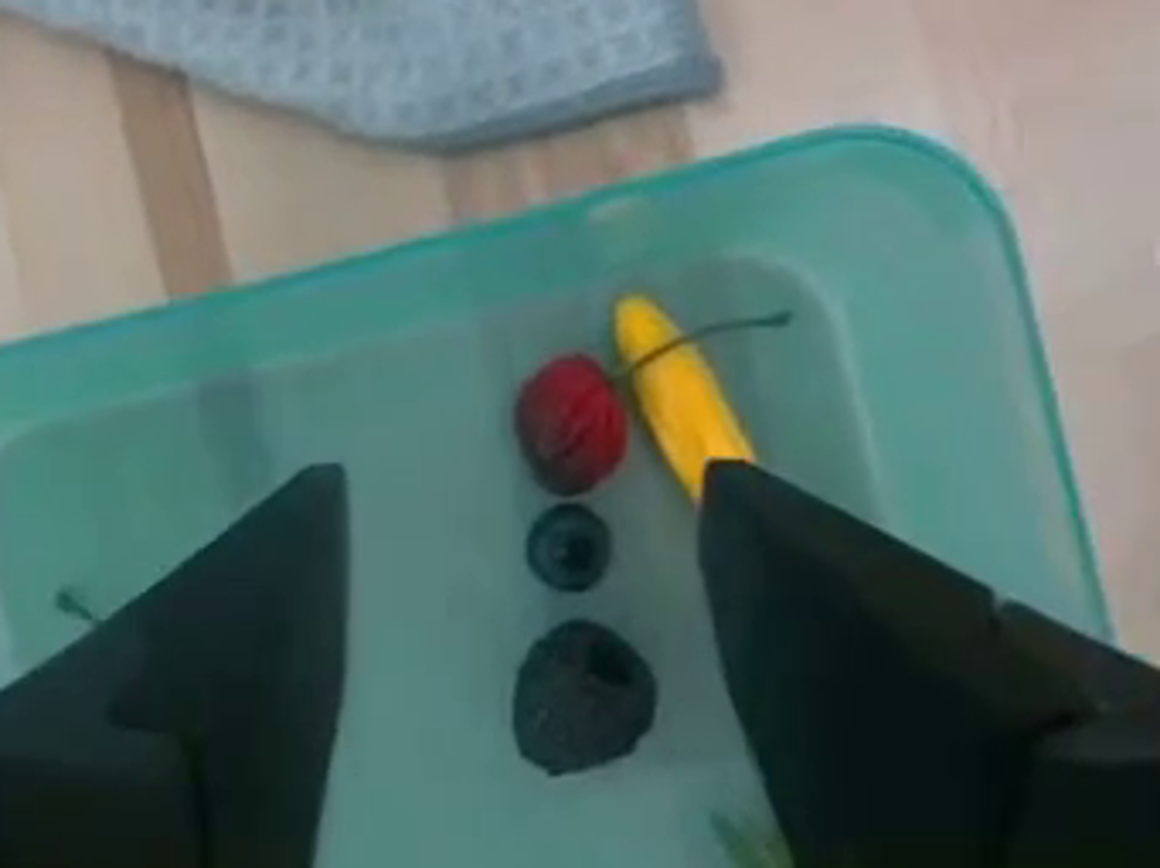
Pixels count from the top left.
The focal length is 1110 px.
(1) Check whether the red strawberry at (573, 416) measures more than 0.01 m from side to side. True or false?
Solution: True
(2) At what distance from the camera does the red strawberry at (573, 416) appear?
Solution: It's about 8 in away.
